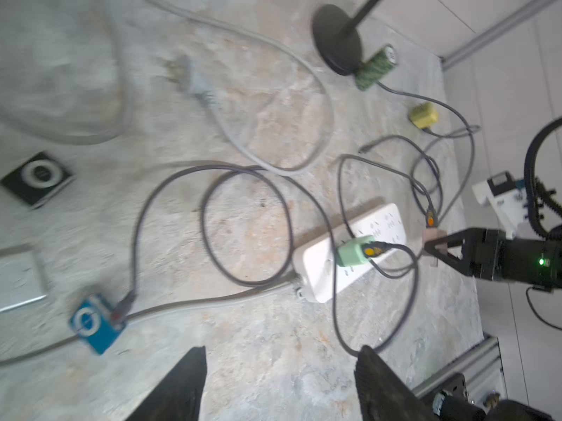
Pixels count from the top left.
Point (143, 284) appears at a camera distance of 23.1 cm.
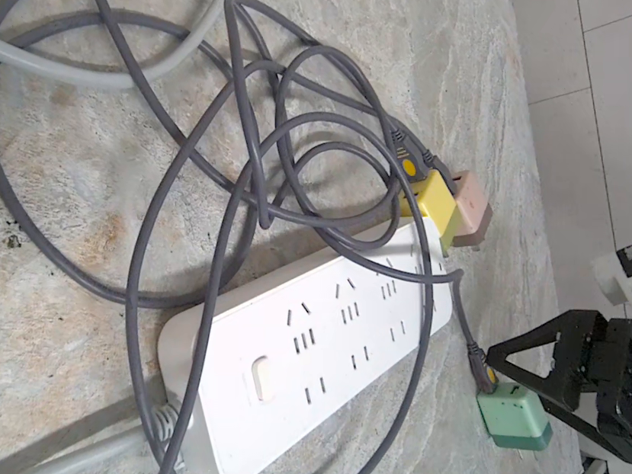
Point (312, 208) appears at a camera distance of 30.0 cm.
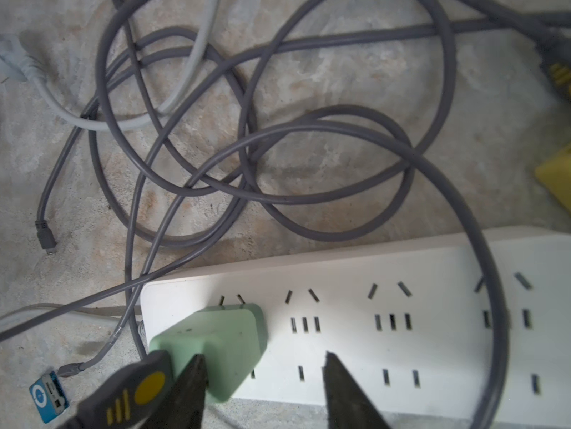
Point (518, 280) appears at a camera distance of 10.7 cm.
